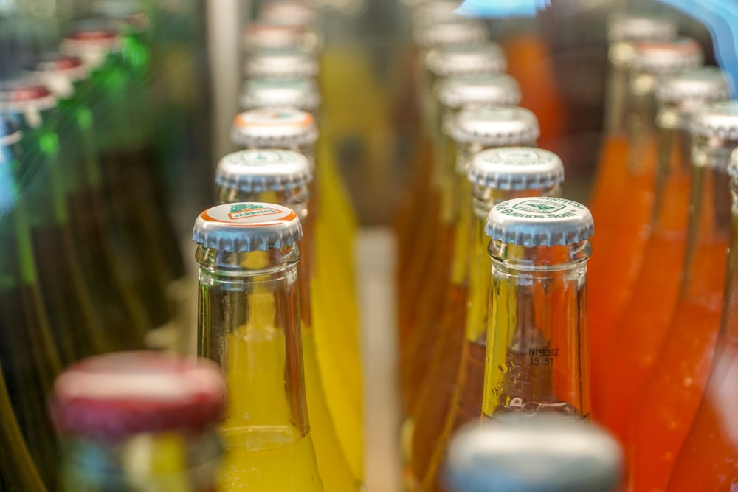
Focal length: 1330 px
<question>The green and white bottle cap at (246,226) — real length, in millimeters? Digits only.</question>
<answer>31</answer>
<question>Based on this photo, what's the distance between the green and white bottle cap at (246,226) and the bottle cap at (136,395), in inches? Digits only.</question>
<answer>4.2</answer>
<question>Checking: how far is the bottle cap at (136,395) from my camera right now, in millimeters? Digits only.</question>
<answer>275</answer>
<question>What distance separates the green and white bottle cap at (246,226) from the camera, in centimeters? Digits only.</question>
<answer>37.4</answer>
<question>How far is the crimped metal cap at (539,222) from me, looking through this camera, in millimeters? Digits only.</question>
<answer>374</answer>
